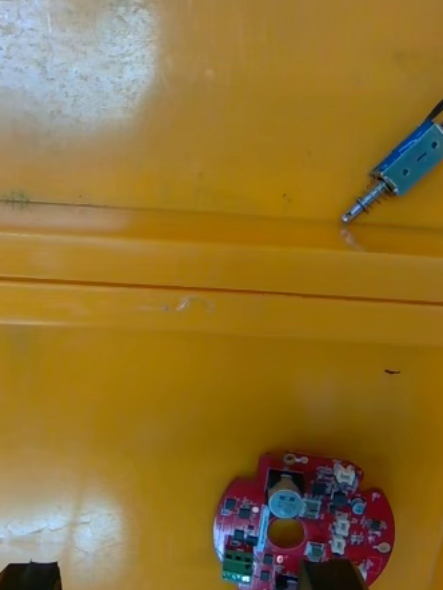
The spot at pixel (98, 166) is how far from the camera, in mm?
223 mm.
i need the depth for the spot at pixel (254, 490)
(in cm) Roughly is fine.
26 cm.
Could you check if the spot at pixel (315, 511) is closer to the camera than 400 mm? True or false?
True.
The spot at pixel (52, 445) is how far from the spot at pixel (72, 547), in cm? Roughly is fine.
6 cm.
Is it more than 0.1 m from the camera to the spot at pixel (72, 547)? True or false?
True.
